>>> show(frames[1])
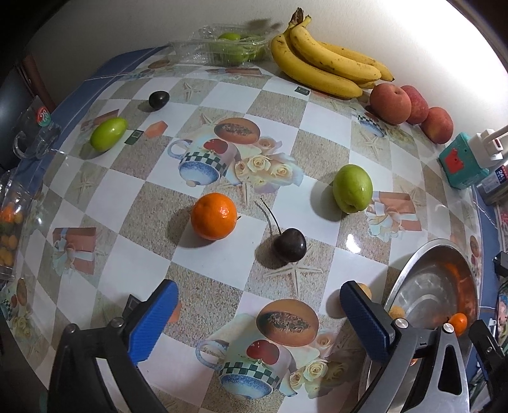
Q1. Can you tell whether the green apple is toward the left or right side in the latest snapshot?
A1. right

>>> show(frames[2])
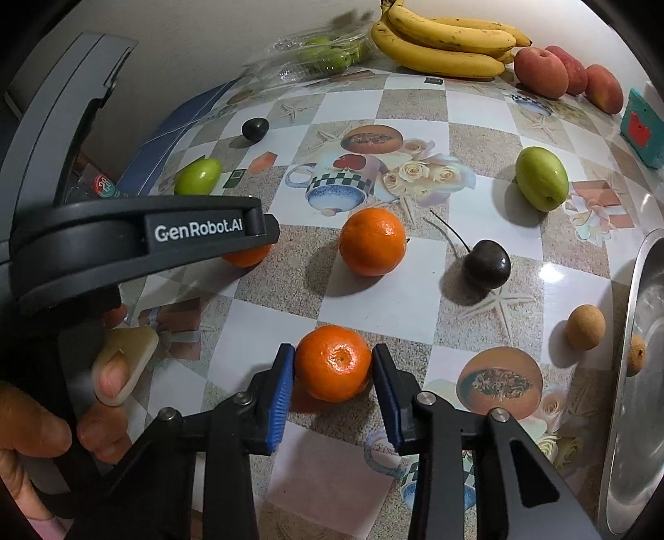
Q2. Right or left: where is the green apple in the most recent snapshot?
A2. left

